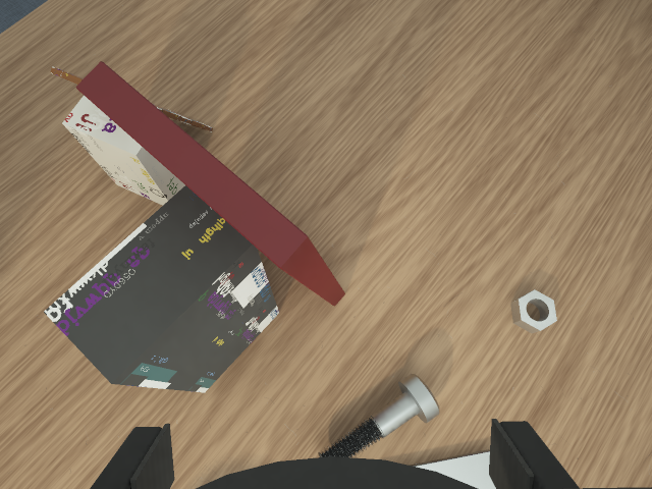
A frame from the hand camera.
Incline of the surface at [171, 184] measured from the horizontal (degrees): 90
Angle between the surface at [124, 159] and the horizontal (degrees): 90
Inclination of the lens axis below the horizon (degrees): 71
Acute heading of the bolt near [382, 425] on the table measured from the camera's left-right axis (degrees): 32
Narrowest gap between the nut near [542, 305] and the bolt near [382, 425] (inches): 4.2
